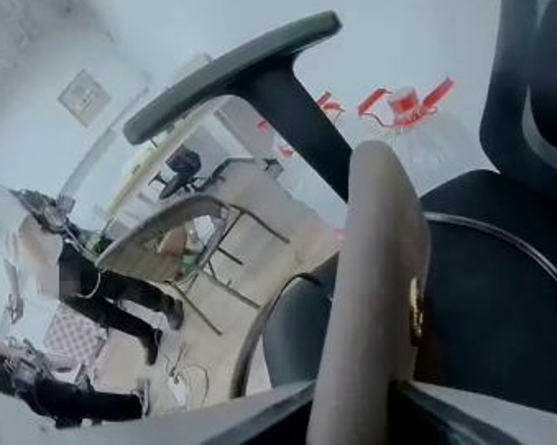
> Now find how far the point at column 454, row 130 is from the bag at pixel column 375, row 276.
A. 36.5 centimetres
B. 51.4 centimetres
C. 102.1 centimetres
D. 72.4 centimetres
B.
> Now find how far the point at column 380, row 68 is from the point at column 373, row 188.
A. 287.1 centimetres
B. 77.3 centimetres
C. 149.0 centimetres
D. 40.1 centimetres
B.
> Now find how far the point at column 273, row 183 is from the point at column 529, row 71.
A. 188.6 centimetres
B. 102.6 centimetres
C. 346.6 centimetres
A.
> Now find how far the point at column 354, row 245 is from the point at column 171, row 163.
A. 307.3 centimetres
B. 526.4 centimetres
A.
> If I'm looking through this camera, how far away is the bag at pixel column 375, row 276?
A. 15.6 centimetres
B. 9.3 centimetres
B.
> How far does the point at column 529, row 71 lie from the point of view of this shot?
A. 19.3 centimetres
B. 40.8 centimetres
A.
